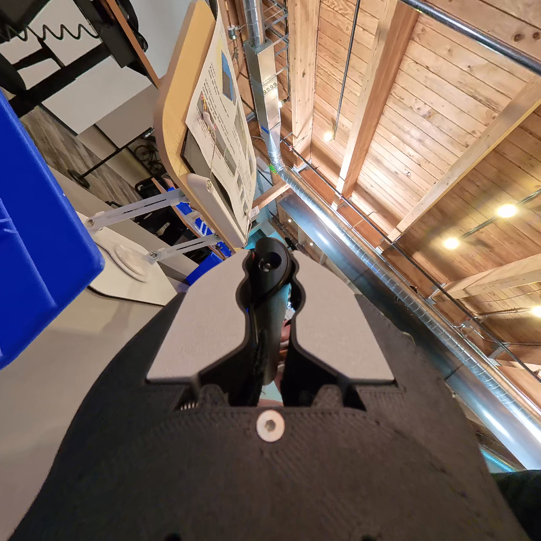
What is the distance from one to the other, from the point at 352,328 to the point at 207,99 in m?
0.347

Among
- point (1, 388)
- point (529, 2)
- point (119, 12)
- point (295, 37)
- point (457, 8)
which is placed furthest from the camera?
point (295, 37)

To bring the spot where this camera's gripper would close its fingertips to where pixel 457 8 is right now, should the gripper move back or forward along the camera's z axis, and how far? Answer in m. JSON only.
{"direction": "forward", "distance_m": 1.634}

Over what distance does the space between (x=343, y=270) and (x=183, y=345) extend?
4.827 m

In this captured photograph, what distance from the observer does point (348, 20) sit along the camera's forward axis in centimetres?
249.2

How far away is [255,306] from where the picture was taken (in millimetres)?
112

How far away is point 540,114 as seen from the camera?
1788 millimetres

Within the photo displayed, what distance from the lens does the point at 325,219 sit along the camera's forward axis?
4.396 meters

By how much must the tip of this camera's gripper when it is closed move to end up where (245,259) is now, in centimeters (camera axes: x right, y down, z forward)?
(-1.3, 0.5, -2.9)

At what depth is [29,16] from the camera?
1.367 metres

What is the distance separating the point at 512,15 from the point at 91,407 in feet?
9.665

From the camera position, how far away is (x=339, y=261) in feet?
15.398

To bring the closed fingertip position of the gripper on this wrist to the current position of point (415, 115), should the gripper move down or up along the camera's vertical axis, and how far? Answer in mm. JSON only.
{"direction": "up", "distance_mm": 1732}

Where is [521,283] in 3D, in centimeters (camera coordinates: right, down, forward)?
(264.1, 13.2, 238.9)

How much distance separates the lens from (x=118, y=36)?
108.2cm

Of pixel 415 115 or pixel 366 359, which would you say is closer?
pixel 366 359

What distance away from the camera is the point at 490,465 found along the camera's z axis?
4963 millimetres

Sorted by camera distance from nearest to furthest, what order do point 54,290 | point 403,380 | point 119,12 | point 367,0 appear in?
1. point 403,380
2. point 54,290
3. point 119,12
4. point 367,0

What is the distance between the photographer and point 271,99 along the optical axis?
11.219 ft

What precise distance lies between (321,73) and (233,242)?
157.76 inches

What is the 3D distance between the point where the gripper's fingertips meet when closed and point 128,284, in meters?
0.274

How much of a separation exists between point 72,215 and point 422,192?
3889 millimetres

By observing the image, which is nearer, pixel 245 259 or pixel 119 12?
pixel 245 259

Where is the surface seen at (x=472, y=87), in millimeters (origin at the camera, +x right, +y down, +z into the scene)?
(1786, -1619, 2011)

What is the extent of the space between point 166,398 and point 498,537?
0.068 meters

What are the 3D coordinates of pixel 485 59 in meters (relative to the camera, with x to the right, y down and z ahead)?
(1.735, -1.703, 1.833)

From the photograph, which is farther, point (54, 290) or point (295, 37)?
point (295, 37)
